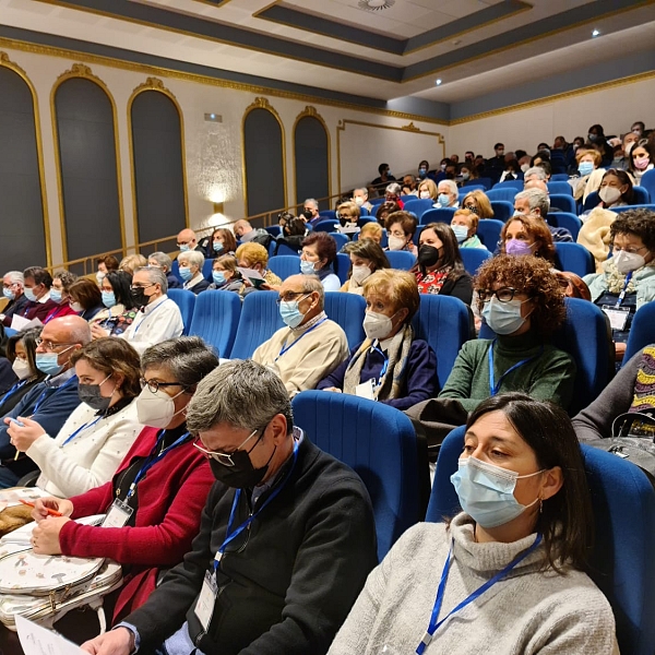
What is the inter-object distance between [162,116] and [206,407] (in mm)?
7865

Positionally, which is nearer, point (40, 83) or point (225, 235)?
point (225, 235)

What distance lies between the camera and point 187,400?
1501 millimetres

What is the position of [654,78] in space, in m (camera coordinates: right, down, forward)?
(5.17, -3.95, 9.02)

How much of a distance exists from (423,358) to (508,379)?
36 cm

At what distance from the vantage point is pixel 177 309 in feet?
11.1

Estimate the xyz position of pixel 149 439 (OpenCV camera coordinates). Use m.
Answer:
(-0.50, 0.31, 1.58)

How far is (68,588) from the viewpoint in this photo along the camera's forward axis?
3.95 ft

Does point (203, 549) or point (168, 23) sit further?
point (168, 23)

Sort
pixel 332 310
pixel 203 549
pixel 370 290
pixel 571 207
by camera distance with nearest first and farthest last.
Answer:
pixel 203 549 → pixel 370 290 → pixel 332 310 → pixel 571 207

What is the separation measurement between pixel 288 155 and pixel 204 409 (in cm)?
897

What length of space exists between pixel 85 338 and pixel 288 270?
1906mm

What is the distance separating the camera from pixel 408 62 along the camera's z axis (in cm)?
883

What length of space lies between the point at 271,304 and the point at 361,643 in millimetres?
2104

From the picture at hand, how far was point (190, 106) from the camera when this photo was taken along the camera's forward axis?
8.26m

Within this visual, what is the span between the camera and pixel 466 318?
2.05 meters

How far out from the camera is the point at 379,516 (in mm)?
1218

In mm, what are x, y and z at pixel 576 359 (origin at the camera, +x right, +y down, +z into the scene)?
(738, 95, 1686)

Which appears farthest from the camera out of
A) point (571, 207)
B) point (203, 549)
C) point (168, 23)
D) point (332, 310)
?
point (168, 23)

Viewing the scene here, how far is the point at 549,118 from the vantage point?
10469mm

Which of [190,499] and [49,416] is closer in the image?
[190,499]

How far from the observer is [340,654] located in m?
0.93

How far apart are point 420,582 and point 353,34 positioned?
26.3 ft
